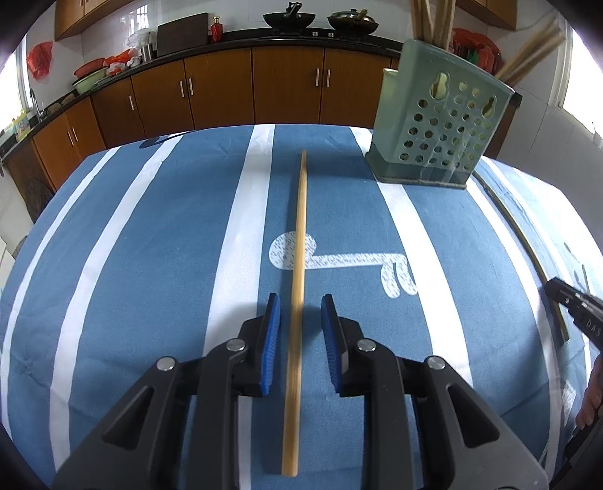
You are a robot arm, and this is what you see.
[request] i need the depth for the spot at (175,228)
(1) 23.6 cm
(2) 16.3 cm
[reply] (2) 16.3 cm
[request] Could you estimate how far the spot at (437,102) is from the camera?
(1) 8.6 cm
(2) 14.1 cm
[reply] (2) 14.1 cm
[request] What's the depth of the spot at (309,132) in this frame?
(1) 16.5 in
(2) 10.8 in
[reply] (2) 10.8 in
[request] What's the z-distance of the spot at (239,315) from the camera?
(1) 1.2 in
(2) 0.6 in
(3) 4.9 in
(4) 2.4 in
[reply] (3) 4.9 in
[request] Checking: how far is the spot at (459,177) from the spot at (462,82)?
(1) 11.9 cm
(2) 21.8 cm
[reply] (1) 11.9 cm
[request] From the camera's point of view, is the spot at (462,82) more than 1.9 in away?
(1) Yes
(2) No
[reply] (1) Yes
